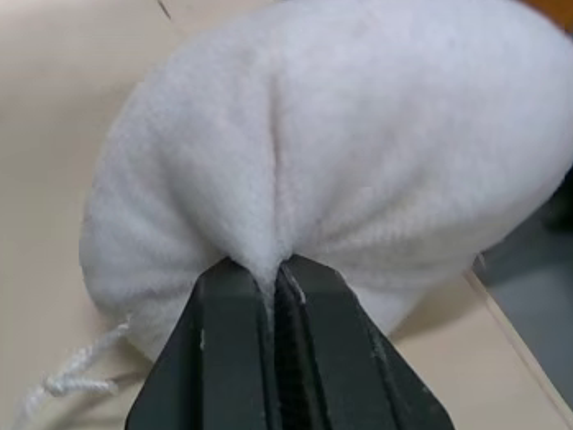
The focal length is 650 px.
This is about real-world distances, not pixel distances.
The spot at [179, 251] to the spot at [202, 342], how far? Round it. roughly 0.03 meters
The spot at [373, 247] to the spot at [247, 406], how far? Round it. roughly 0.04 meters
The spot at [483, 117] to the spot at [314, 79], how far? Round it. roughly 0.03 meters
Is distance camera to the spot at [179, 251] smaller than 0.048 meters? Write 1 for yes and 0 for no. 0
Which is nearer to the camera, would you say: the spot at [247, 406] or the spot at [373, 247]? the spot at [247, 406]
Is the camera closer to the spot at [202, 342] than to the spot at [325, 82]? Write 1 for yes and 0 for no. 1
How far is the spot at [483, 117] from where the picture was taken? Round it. roughly 0.10 meters
